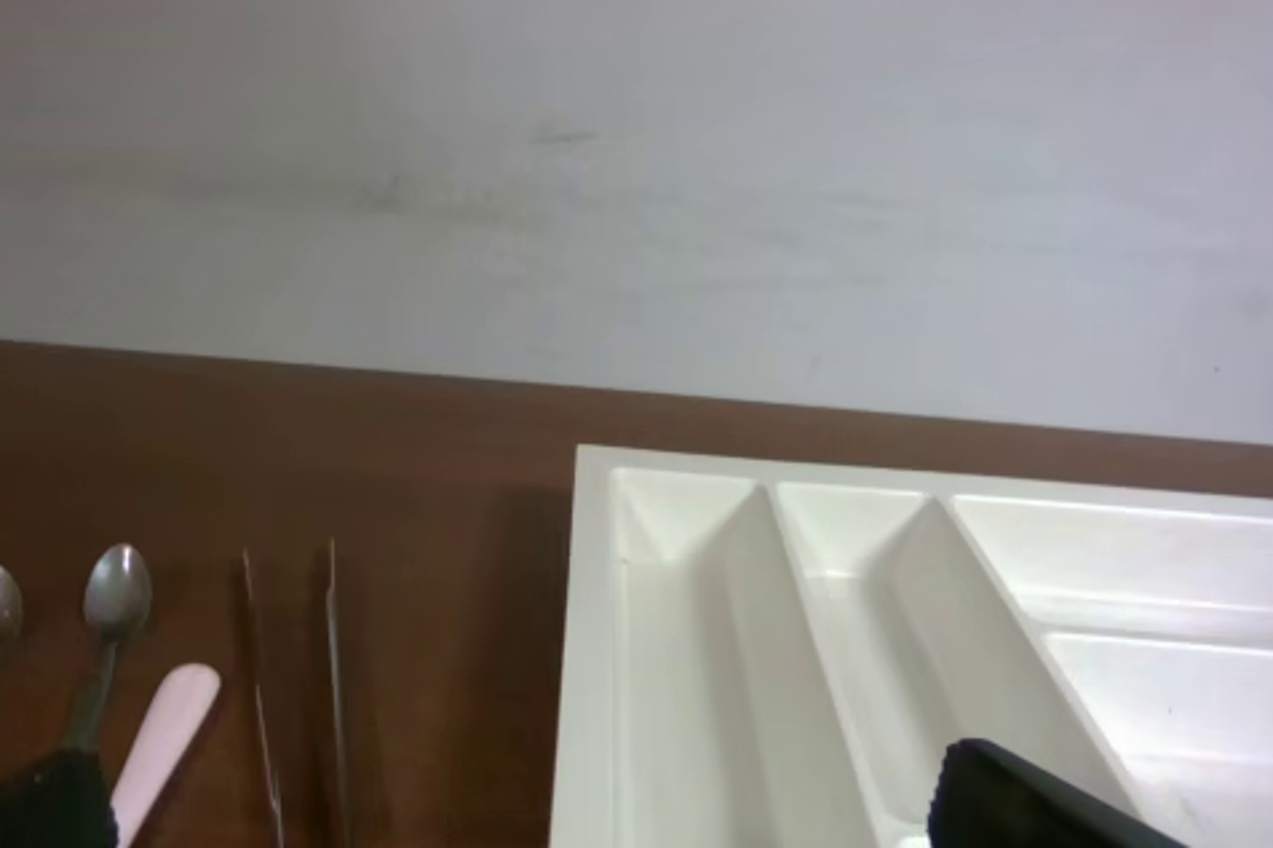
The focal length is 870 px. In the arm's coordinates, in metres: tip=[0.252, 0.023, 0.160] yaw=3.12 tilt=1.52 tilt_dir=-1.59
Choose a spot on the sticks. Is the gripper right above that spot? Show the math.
Sticks: pixel (338, 723)
Spot straight below the gripper: below the picture
Error right in the picture ≈ -0.064 m
Error up in the picture ≈ 0.178 m
Picture right, in the arm's axes = (cos(yaw), sin(yaw)) = (cos(3.12), sin(3.12)) = (-1.000, 0.022)
Picture up, in the arm's axes = (-sin(yaw), cos(yaw)) = (-0.022, -1.000)
Move = error right × picture right + error up × picture up = -0.064 × (-1.000, 0.022) + 0.178 × (-0.022, -1.000) = (0.060, -0.179) m
New position = tip + move = (0.252, 0.023) + (0.060, -0.179) = (0.312, -0.156) m
Length of the move = √(0.060² + (-0.179)²) = 0.189 m
Lined up (within 0.02 m)? 0.189 ≥ 0.02, so no
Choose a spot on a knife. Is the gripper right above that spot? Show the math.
Knife: pixel (161, 750)
Spot straight below the gripper: below the picture
Error right in the picture ≈ -0.123 m
Error up in the picture ≈ 0.158 m
Picture right, in the arm's axes = (cos(yaw), sin(yaw)) = (cos(3.12), sin(3.12)) = (-1.000, 0.022)
Picture up, in the arm's axes = (-sin(yaw), cos(yaw)) = (-0.022, -1.000)
Move = error right × picture right + error up × picture up = -0.123 × (-1.000, 0.022) + 0.158 × (-0.022, -1.000) = (0.120, -0.161) m
New position = tip + move = (0.252, 0.023) + (0.120, -0.161) = (0.372, -0.138) m
Length of the move = √(0.120² + (-0.161)²) = 0.201 m
Lined up (within 0.02 m)? 0.201 ≥ 0.02, so no
